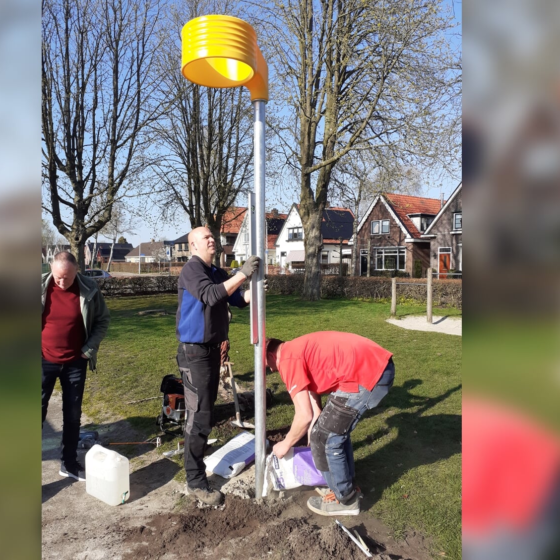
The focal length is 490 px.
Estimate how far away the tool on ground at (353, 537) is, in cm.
326.0
